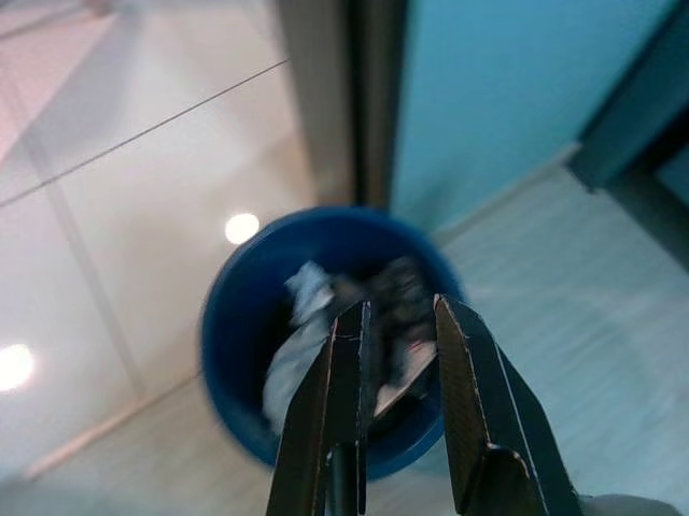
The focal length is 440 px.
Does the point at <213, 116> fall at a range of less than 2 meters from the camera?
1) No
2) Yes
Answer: 2) Yes
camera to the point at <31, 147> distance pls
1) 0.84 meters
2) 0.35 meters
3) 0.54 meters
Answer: 1) 0.84 meters
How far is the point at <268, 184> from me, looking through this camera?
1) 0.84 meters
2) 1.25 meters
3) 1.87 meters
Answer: 1) 0.84 meters
